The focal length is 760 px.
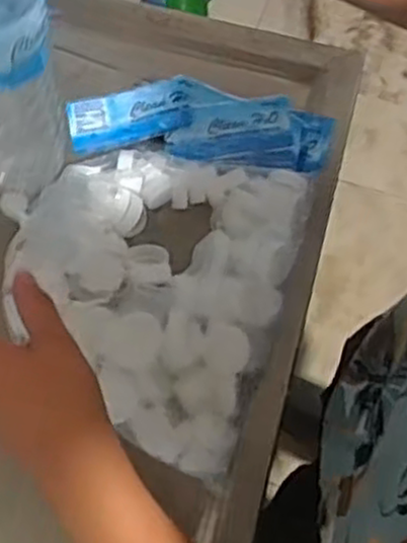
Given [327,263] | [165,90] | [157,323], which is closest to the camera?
[157,323]

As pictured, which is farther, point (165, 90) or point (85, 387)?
point (165, 90)

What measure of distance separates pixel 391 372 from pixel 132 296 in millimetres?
184

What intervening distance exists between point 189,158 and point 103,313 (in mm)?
136

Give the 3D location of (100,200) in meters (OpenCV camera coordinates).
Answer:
(-0.074, -0.052, 0.543)

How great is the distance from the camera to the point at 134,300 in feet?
1.72

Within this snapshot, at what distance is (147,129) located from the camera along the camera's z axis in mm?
593

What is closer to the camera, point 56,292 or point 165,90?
point 56,292

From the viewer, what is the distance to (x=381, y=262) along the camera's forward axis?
1.45m

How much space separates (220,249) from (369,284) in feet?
3.10

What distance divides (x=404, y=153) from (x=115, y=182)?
1.08m

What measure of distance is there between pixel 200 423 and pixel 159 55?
0.30 meters

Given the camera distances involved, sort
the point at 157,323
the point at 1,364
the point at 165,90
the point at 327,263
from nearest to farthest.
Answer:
1. the point at 1,364
2. the point at 157,323
3. the point at 165,90
4. the point at 327,263

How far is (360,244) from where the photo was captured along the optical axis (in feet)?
4.79

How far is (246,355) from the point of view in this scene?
52.1cm

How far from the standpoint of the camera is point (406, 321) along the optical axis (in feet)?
1.41

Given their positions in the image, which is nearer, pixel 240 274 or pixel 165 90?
pixel 240 274

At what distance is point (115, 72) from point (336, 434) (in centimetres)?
33.3

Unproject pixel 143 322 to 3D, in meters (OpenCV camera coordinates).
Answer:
(-0.041, 0.033, 0.513)

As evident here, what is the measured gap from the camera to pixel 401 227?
145.8cm

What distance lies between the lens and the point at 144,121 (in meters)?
0.60

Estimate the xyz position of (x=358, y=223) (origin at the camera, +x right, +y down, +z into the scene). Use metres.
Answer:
(0.297, -0.094, 1.465)

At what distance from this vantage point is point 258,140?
0.59 meters
